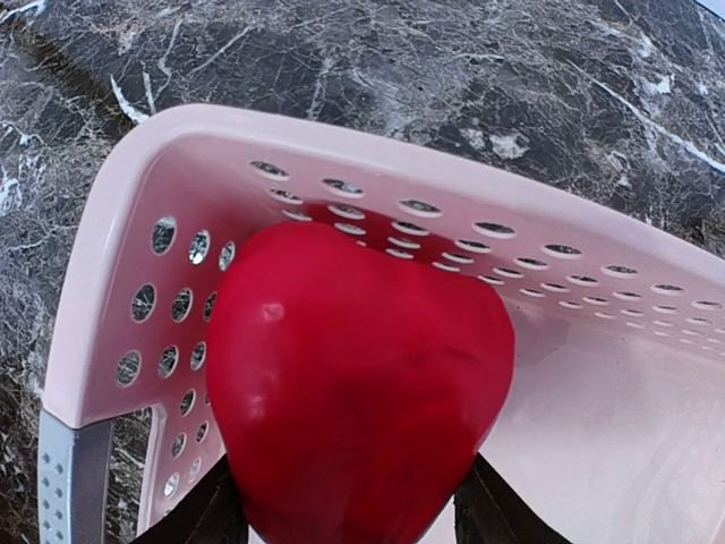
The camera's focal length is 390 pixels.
Looking at the spot at x=630, y=202 and the spot at x=466, y=291, the camera sits closer to the spot at x=466, y=291.
Comparing how far the spot at x=313, y=491 and the spot at x=537, y=373 are from the camera, the farther is the spot at x=537, y=373.
The additional distance from the camera to the spot at x=34, y=239, beyond the spot at x=674, y=402, is 3 cm.
